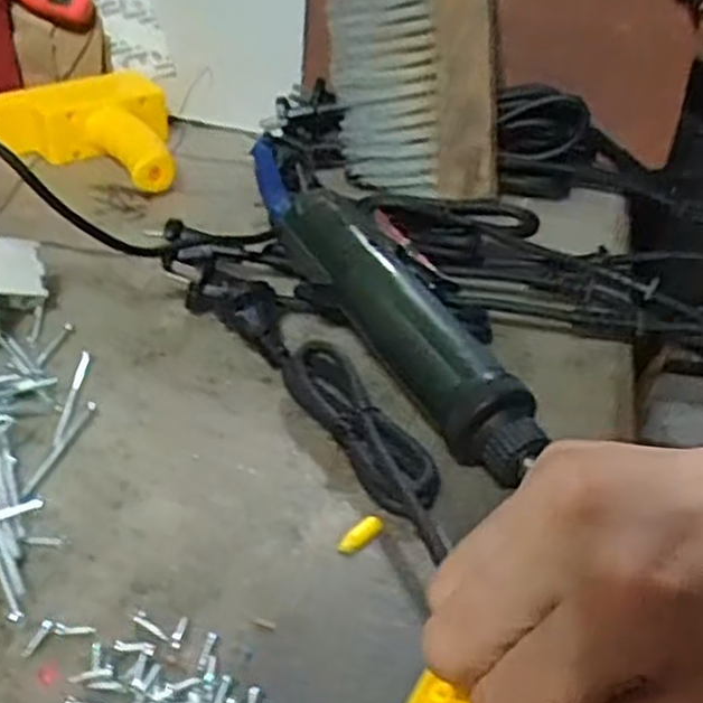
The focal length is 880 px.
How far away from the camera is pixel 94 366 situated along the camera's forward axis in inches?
17.66

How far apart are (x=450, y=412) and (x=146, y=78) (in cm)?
45.8

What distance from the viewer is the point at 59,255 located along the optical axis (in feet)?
1.80

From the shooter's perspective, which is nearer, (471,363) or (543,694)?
(543,694)

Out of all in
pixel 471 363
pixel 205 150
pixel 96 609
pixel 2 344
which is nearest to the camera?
pixel 96 609

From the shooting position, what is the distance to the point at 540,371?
469 millimetres

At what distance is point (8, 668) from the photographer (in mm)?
304

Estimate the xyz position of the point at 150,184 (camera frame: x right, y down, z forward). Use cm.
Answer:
(-14.0, -11.6, 61.0)

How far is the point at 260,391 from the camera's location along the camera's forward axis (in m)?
0.44

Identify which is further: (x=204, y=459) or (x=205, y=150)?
(x=205, y=150)

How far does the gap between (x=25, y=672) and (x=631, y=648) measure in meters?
0.21

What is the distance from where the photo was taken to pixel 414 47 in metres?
0.62

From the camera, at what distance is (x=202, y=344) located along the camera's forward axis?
18.67 inches

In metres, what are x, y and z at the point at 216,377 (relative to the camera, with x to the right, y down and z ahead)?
(-0.069, 0.013, 0.447)

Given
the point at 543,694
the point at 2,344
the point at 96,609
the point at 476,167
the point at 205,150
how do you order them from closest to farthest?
the point at 543,694
the point at 96,609
the point at 2,344
the point at 476,167
the point at 205,150

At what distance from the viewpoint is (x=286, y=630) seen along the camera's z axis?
0.32m

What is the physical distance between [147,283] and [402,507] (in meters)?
0.23

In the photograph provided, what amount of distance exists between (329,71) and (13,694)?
0.48m

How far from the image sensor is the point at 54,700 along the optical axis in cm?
29.3

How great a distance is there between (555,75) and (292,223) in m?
0.29

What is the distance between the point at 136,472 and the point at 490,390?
0.526 ft

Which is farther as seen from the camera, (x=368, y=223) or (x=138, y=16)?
(x=138, y=16)

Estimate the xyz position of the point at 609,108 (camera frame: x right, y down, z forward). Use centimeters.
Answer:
(21.4, -20.2, 73.5)
